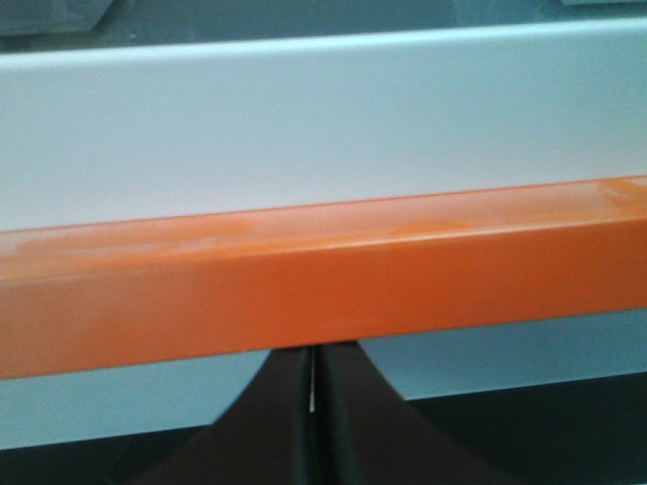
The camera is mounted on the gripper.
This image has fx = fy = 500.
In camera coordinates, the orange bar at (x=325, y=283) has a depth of ten centimetres.
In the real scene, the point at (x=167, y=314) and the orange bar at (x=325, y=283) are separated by three centimetres, point to point.
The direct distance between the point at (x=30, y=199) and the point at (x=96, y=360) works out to four centimetres.
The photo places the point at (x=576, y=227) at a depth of ten centimetres.
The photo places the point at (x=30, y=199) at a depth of twelve centimetres.
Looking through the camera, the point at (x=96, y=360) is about ten centimetres away.
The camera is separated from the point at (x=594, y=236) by ten centimetres.
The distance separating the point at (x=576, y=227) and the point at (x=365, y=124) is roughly five centimetres.
